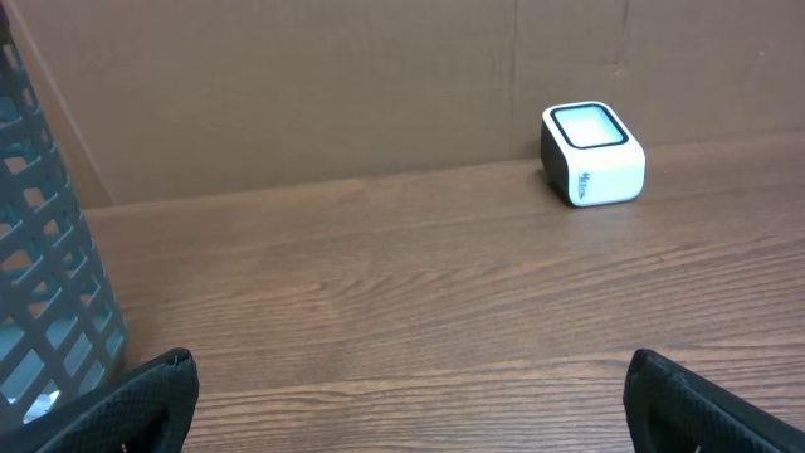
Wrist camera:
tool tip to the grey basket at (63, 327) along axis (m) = 0.130
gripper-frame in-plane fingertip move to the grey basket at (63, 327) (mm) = left: 215, down: 97
